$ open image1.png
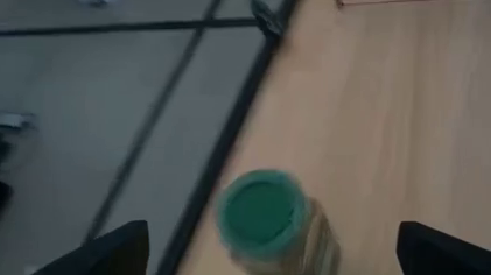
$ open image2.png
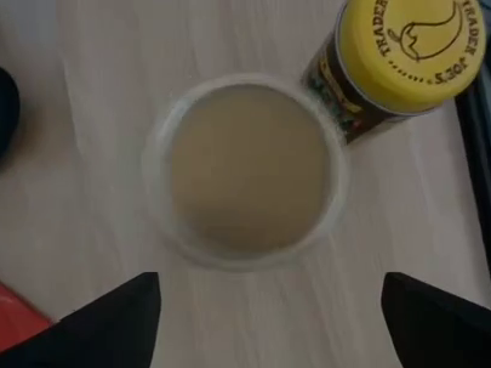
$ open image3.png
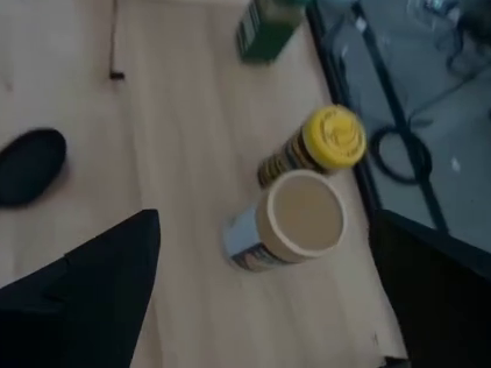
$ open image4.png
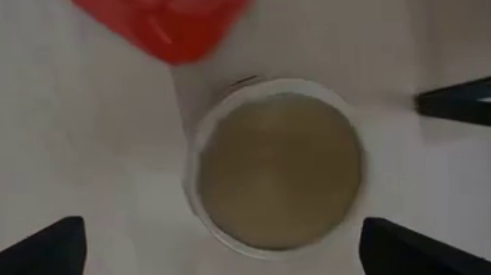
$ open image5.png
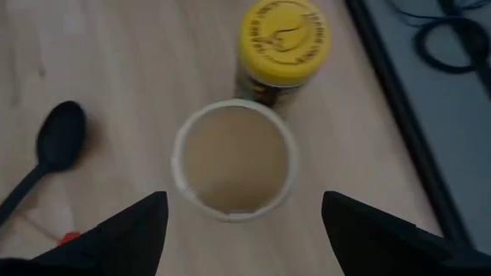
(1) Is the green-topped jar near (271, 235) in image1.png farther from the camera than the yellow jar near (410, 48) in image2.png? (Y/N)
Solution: Y.
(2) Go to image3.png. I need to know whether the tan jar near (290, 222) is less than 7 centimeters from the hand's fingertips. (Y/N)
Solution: N.
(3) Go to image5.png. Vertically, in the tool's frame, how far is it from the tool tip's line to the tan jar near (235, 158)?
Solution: 0.5 centimeters up.
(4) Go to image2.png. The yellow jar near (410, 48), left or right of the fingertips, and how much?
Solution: 4.7 centimeters to the right.
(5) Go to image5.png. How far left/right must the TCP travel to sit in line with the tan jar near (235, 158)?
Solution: 0.2 centimeters to the left.
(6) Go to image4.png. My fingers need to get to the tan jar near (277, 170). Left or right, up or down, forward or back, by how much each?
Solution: 2.0 centimeters to the right, 0.2 centimeters up and 3.7 centimeters forward.
